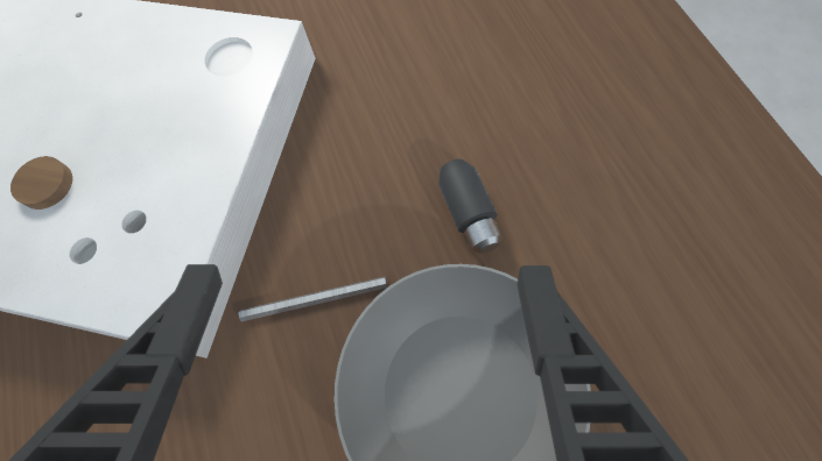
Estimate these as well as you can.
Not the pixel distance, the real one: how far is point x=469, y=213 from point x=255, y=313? About 111 mm
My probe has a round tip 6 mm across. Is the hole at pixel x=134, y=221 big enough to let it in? Yep
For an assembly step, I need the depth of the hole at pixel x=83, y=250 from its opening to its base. About 9 mm
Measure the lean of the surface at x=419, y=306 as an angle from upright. About 40°
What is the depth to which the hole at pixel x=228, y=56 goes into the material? About 4 mm
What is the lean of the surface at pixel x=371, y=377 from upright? About 43°
